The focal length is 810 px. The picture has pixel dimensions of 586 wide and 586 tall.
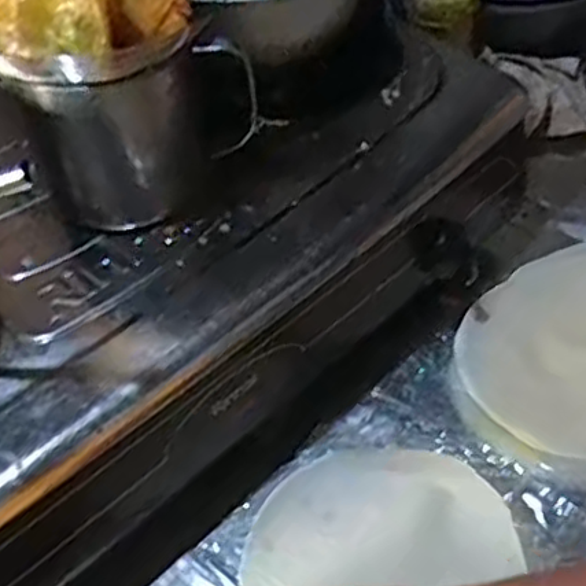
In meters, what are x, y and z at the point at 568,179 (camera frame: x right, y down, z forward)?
(0.287, -0.117, 0.840)

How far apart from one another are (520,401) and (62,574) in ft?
1.243

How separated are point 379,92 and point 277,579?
15.72 inches

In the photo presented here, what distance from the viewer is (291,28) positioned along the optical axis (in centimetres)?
63.5

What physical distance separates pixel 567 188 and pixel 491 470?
0.351 meters

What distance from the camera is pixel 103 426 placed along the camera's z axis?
491 mm

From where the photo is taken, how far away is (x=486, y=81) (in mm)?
712

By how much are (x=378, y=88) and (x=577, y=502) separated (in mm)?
372

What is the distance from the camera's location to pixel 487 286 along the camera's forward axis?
30.07 inches

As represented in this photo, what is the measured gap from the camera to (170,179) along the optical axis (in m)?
0.597

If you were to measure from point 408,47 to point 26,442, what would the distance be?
46.0cm

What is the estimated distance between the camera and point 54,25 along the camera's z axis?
1.589ft

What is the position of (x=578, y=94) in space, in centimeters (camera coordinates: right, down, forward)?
(32.7, -22.4, 93.5)

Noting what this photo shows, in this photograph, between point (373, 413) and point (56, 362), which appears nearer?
point (56, 362)

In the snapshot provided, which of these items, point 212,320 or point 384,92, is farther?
point 384,92

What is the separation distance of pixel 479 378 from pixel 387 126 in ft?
0.716

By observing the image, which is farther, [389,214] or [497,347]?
[497,347]

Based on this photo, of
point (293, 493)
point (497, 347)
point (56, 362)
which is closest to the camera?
point (56, 362)

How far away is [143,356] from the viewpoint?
51.8cm

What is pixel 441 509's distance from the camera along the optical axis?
0.592m

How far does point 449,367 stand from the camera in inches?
26.96

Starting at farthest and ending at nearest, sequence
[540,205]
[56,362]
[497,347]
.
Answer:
[540,205], [497,347], [56,362]

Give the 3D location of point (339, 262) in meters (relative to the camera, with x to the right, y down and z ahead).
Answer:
(0.035, -0.020, 0.592)
